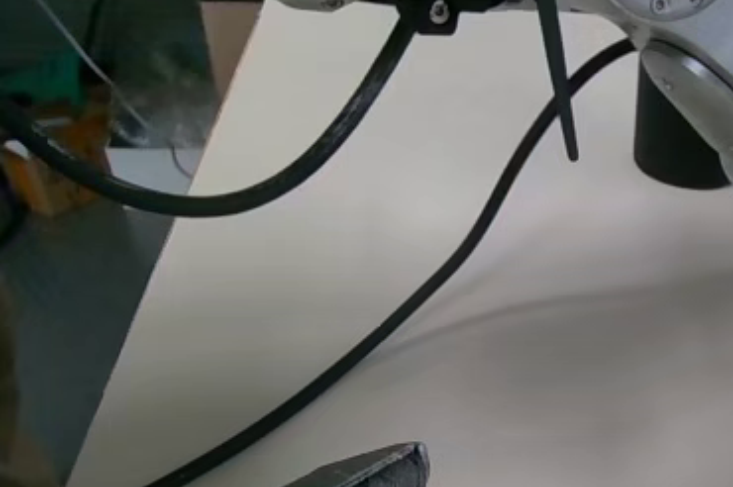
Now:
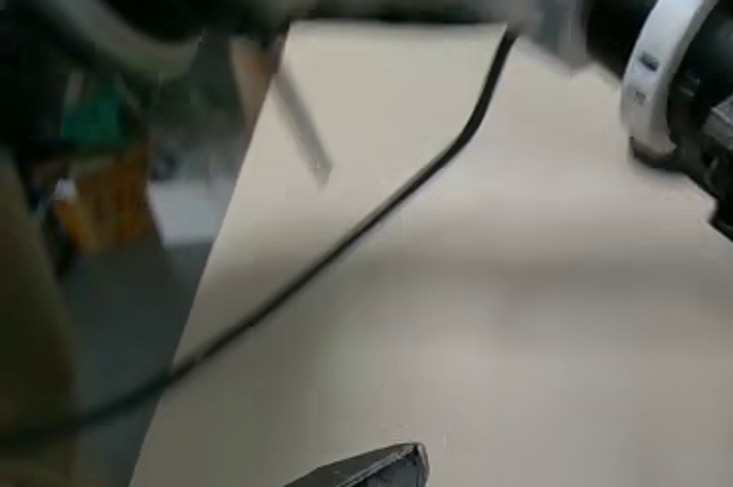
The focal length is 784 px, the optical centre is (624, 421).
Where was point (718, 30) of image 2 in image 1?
moved
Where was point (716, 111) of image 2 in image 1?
moved
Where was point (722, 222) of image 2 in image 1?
moved
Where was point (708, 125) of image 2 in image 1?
moved
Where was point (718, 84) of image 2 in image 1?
moved
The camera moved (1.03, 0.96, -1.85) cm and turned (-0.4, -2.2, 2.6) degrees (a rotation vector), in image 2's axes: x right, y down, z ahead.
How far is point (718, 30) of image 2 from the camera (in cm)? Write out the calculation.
Match in image 1: it moved, so can't triangulate
Estimated depth ≈ 20.4 cm
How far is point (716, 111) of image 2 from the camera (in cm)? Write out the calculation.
Match in image 1: it moved, so can't triangulate
Estimated depth ≈ 19.6 cm
